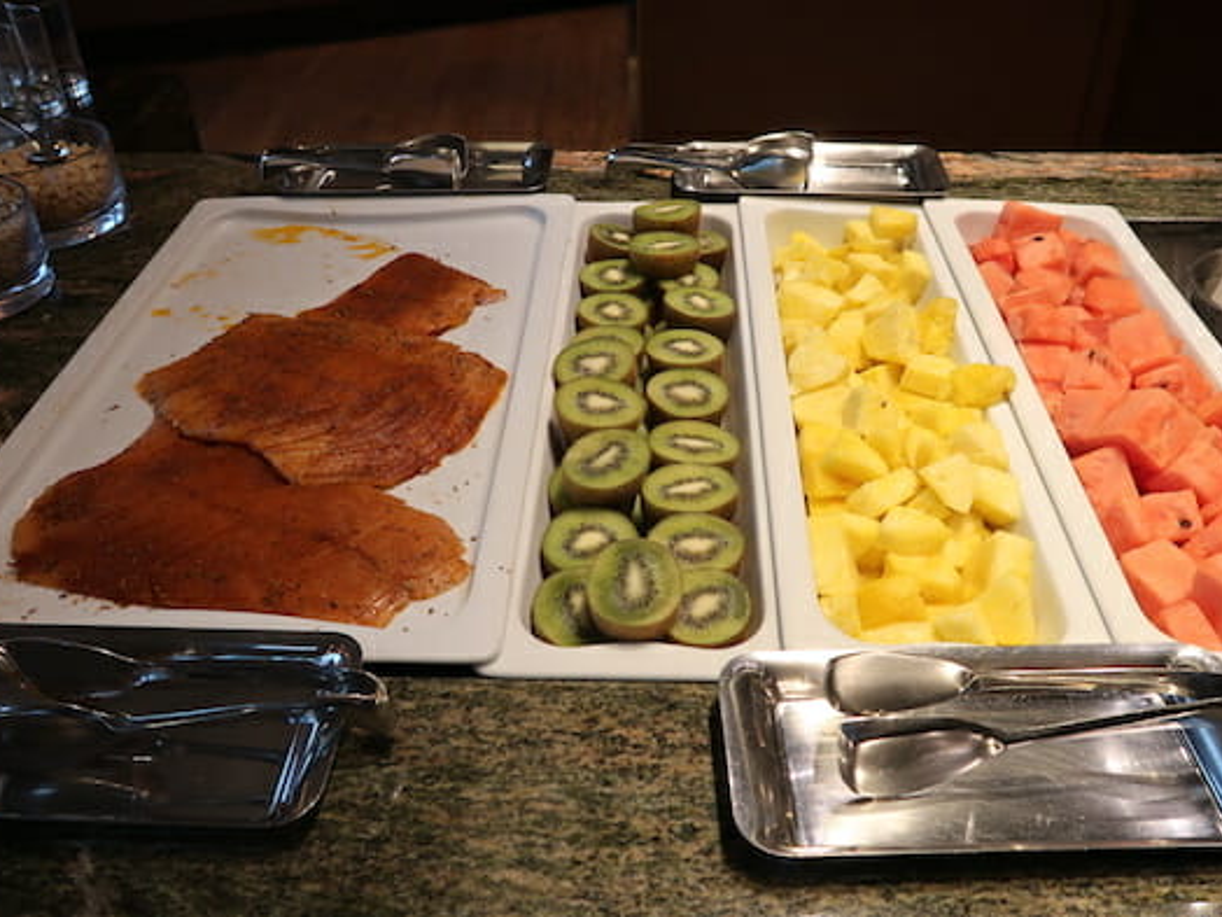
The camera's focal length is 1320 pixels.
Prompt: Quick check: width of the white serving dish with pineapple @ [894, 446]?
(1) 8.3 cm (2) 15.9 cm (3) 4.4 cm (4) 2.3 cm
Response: 2

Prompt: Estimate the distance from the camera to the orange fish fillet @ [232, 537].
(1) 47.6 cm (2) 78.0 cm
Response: 2

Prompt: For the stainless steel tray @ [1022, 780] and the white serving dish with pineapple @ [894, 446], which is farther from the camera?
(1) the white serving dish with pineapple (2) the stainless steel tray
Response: 1

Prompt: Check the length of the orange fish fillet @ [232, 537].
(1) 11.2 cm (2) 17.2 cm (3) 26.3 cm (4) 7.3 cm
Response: 3

